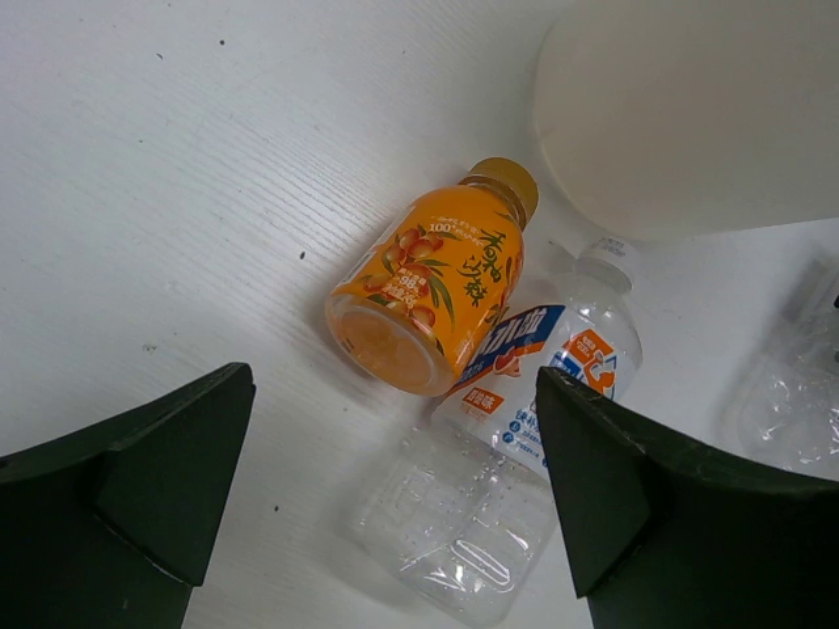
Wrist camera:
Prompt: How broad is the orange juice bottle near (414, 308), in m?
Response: 0.060 m

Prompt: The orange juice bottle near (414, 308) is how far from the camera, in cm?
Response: 18.9 cm

